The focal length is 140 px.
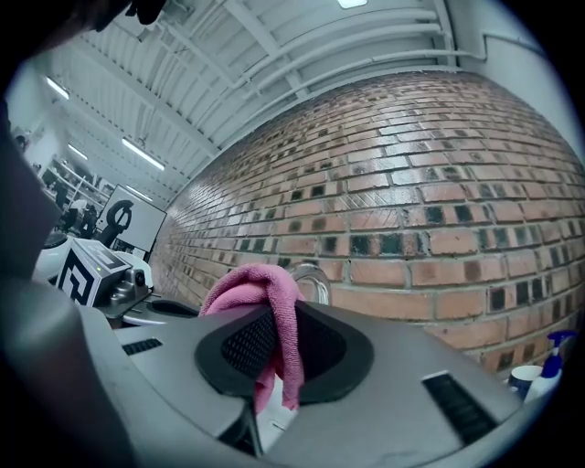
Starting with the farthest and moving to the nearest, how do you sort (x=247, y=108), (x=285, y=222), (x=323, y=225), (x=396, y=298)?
(x=247, y=108), (x=285, y=222), (x=323, y=225), (x=396, y=298)

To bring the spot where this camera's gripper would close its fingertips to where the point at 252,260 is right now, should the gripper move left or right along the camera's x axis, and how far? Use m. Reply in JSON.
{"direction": "left", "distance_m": 0.116}

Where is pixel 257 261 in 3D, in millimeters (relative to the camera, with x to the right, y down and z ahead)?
(-104, 97, 440)

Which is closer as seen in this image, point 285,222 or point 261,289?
point 261,289

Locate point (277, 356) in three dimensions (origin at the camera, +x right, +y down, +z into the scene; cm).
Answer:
(-1.0, 10.3, 9.2)

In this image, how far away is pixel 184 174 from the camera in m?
2.802

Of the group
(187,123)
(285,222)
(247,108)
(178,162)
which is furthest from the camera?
(178,162)

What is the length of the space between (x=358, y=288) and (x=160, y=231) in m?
3.546

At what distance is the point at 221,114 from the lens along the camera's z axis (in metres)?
1.496

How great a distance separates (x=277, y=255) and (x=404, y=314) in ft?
1.119

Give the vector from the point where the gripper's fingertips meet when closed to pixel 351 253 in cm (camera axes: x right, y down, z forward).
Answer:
(14.8, -0.5, 18.8)

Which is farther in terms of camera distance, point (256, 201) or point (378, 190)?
point (256, 201)

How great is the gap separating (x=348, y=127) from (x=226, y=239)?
0.738m

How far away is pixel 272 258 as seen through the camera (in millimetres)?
412

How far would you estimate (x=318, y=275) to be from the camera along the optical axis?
181 mm

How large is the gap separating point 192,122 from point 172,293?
2.443 m

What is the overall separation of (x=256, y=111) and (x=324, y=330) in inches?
86.10

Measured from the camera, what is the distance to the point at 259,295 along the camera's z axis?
0.094 m

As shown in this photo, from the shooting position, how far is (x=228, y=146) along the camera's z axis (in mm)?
1641

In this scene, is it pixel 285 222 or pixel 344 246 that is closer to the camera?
pixel 344 246

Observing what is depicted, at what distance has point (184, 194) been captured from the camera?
215.0 cm

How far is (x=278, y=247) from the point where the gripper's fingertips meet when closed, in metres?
0.312

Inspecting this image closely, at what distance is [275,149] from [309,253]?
673 mm

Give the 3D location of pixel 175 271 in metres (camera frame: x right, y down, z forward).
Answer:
(-0.883, 0.307, 0.867)

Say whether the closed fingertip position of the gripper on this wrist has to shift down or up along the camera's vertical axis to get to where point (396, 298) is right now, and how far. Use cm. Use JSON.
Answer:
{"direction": "down", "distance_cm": 7.3}

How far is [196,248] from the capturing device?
30.42 inches

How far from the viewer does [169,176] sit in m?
2.899
